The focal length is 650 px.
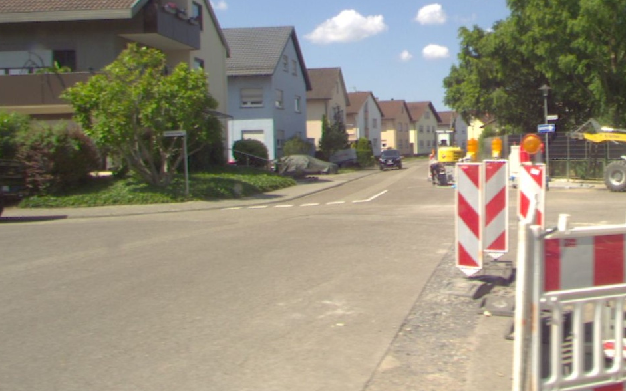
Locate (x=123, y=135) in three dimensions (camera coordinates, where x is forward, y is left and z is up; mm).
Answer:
(23709, 6242, 2002)

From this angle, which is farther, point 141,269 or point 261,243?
point 261,243

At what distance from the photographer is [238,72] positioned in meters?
46.0

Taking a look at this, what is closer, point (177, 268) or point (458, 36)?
point (177, 268)

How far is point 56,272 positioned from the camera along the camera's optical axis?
8.59 meters

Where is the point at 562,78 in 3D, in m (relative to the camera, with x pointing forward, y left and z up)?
(27.28, -11.00, 4.94)

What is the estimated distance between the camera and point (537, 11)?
2653 cm

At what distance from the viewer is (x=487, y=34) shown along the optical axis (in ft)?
118

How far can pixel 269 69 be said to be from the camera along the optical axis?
45900mm

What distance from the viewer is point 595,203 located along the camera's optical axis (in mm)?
15372

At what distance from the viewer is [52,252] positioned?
10.8m

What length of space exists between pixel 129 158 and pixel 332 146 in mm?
30451

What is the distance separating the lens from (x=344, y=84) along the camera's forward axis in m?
73.5

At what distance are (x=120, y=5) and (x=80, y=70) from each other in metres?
3.15

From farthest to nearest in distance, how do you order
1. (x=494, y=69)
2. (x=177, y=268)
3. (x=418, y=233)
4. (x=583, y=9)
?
(x=494, y=69) → (x=583, y=9) → (x=418, y=233) → (x=177, y=268)

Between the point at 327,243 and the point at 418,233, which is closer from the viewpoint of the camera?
the point at 327,243

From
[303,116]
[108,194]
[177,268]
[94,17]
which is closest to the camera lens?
[177,268]

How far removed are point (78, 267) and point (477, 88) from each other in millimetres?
26593

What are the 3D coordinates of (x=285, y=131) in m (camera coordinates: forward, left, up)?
(49.70, 1.86, 4.61)

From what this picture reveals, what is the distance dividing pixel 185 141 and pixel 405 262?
16.3 m

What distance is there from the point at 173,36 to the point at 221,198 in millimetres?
9727

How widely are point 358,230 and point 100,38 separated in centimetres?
2050

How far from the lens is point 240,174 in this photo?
94.2ft
